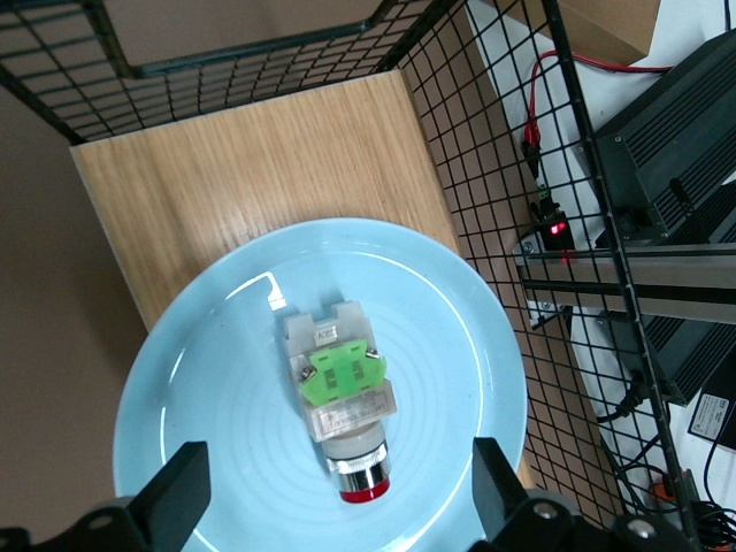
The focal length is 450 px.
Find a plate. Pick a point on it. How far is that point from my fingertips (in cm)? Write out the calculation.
Where the fingertips would meet: pixel (343, 449), depth: about 16.4 cm
Plate: pixel (208, 380), depth: about 18.7 cm
Forward = object depth - fingertip depth = 18.7 - 16.4 = 2.3 cm
Right of the fingertips: about -5.8 cm
Down from the fingertips: about -2.0 cm
Distance = sqrt(forward^2 + right^2 + down^2) = sqrt(2.3^2 + (-5.8)^2 + (-2.0)^2) = 6.6 cm
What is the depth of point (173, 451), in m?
0.18
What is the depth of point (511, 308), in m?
0.43
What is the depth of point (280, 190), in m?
0.20
